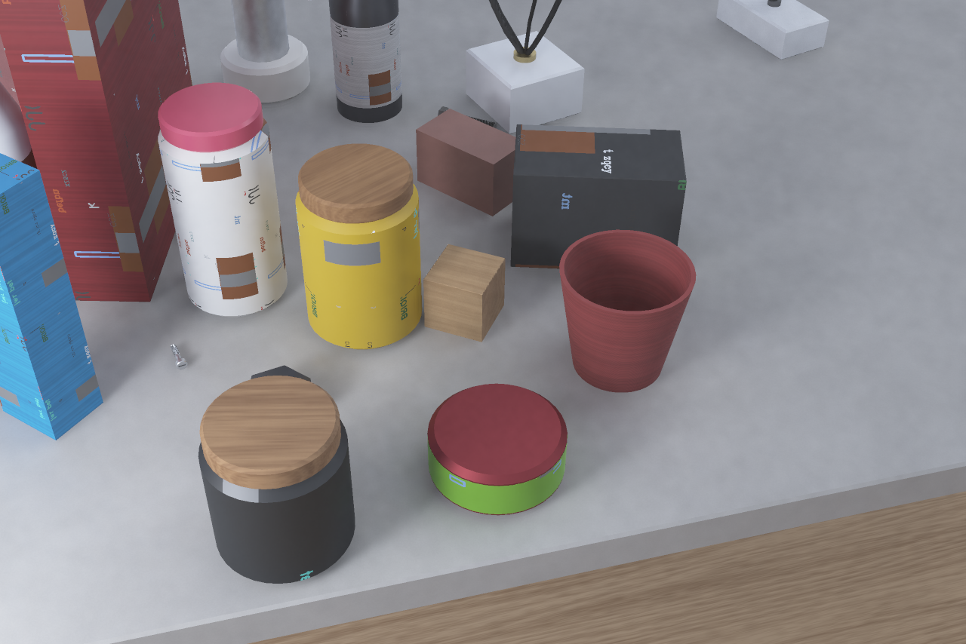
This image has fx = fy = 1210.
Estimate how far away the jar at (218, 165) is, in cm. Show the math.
Real span: about 16.2 cm
Edges: (203, 84), (247, 314)
Span in the image = sqrt((247 - 203)^2 + (314 - 84)^2) = 234 px
Depth = focal length * real span / span in the image = 1210 * 16.2 / 234 = 83.8 cm
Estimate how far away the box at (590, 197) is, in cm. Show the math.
Real span: about 12.1 cm
Edges: (512, 195), (683, 201)
Span in the image = sqrt((683 - 512)^2 + (201 - 195)^2) = 171 px
Depth = focal length * real span / span in the image = 1210 * 12.1 / 171 = 85.6 cm
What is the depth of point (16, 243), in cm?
67.9
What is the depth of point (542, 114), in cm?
105.1
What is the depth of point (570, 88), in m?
1.05
